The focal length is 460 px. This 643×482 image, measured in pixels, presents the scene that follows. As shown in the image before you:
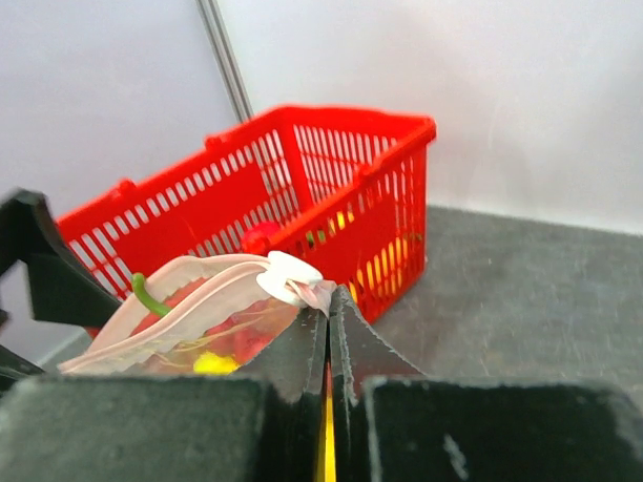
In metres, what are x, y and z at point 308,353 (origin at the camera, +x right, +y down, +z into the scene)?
(-0.003, 0.022, 0.090)

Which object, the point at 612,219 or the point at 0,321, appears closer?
the point at 0,321

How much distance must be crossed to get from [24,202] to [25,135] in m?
0.511

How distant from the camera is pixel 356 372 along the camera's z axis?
0.079 metres

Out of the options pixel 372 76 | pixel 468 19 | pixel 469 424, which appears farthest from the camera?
pixel 372 76

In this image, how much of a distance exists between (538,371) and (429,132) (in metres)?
0.304

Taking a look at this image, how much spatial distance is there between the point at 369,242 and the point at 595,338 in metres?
0.289

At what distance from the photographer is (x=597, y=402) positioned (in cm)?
3.2

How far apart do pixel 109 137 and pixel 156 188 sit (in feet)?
0.999

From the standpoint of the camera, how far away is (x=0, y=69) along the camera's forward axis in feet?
2.299

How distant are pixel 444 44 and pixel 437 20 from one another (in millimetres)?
37

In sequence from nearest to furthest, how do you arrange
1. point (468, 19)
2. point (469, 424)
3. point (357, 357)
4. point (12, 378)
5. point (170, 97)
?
point (469, 424)
point (357, 357)
point (12, 378)
point (468, 19)
point (170, 97)

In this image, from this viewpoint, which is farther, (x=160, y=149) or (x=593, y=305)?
(x=160, y=149)

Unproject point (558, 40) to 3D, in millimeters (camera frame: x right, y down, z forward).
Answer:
(320, -271, 601)

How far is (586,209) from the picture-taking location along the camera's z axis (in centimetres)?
69.9

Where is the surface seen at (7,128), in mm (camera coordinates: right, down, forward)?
(-492, -176, 722)

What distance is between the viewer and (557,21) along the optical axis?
59.0 cm

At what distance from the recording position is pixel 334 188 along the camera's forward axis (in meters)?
0.744

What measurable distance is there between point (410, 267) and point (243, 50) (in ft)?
2.030

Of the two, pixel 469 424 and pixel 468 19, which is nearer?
pixel 469 424

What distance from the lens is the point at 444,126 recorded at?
77.6 cm

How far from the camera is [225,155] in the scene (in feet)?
2.262

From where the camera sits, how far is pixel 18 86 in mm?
721
